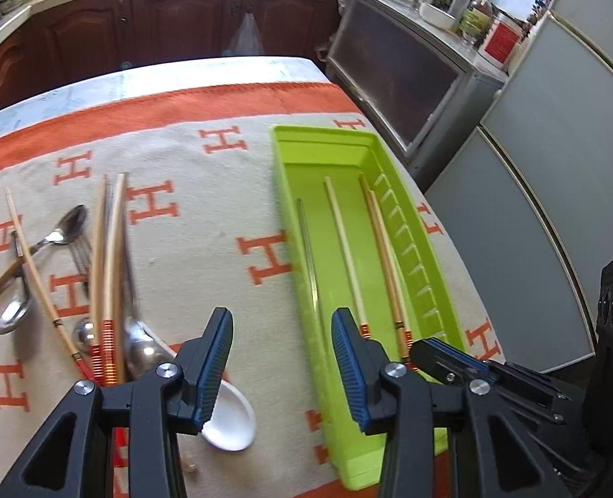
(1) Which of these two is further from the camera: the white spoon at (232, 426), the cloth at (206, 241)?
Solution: That would be the cloth.
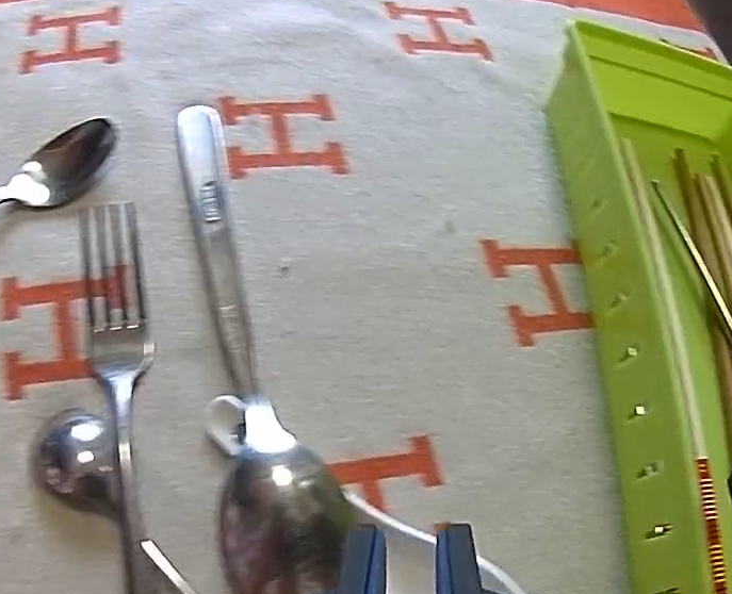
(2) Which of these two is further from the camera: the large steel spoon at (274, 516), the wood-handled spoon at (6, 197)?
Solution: That would be the wood-handled spoon.
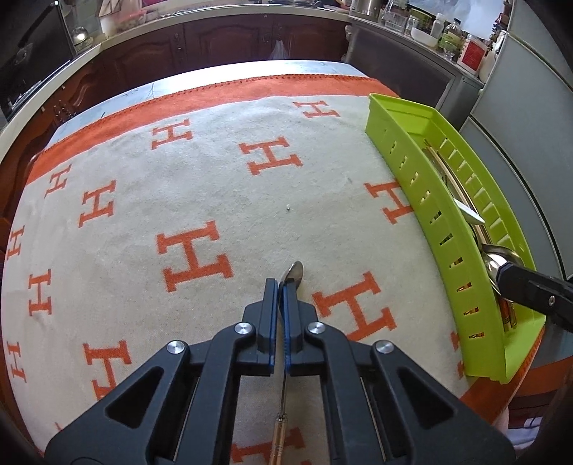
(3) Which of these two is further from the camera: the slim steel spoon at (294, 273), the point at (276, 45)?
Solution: That would be the point at (276, 45).
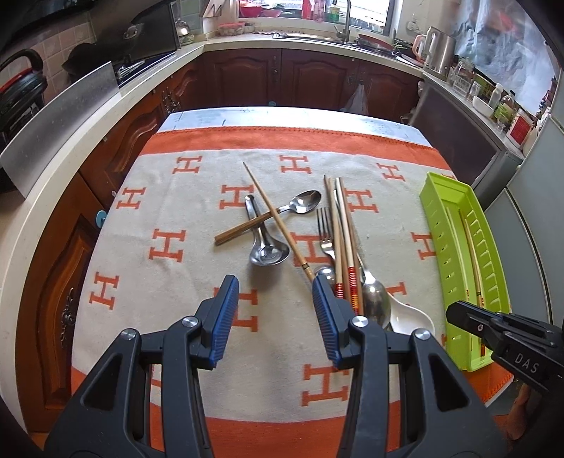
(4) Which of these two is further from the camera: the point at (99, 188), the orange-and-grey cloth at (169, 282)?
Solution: That would be the point at (99, 188).
